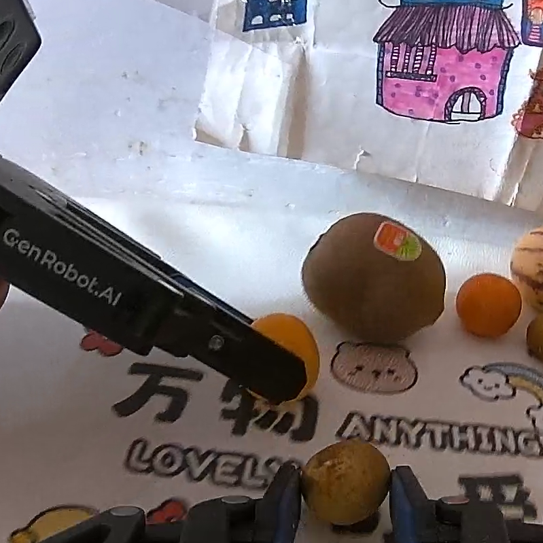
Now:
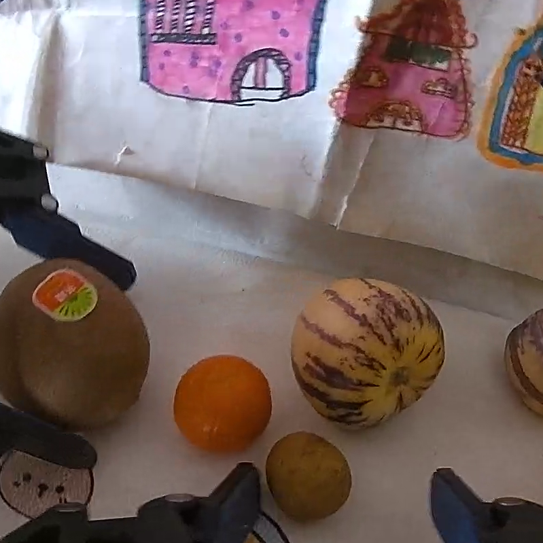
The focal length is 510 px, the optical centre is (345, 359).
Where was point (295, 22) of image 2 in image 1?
[490, 71]
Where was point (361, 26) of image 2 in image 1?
[532, 75]
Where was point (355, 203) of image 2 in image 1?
[522, 188]
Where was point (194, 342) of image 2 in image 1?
hidden
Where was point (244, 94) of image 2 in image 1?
[454, 116]
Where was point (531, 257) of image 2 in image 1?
out of view
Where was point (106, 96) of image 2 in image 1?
[347, 112]
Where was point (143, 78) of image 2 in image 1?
[378, 101]
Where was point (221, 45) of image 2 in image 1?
[439, 82]
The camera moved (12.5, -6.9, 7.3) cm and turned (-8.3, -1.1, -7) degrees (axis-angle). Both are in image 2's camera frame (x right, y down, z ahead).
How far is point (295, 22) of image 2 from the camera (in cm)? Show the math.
Match in image 1: (490, 71)
Lens distortion: too large to triangulate
Depth by eye ≈ 14.5 cm
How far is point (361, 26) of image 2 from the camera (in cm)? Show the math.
Match in image 1: (532, 75)
Lens distortion: too large to triangulate
Depth by eye ≈ 14.2 cm
